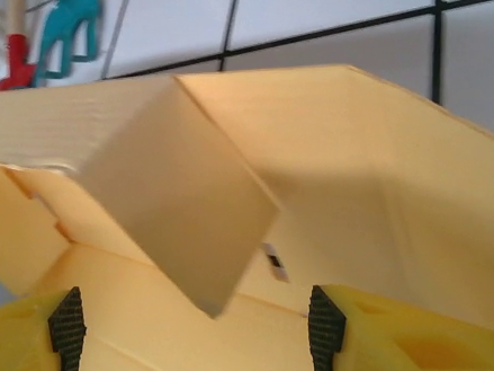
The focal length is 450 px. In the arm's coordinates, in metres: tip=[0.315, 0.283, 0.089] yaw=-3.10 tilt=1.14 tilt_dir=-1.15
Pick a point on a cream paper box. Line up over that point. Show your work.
Cream paper box: at (219, 193)
Where the gripper would land: (340, 344)
Error right in the picture ≈ 0.003 m
Error up in the picture ≈ 0.029 m
Picture right, in the arm's axes = (cos(yaw), sin(yaw)) = (cos(-3.10), sin(-3.10)) = (-0.999, -0.042)
Picture up, in the arm's axes = (-sin(yaw), cos(yaw)) = (0.042, -0.999)
Move = error right · picture right + error up · picture up = 0.003 · (-0.999, -0.042) + 0.029 · (0.042, -0.999) = (-0.002, -0.029) m
New position = tip + move = (0.315, 0.283) + (-0.002, -0.029) = (0.313, 0.254) m
Distance to move = √((-0.002)² + (-0.029)²) = 0.029 m
Lined up to begin with (within 0.02 m)? 0.029 ≥ 0.02, so no
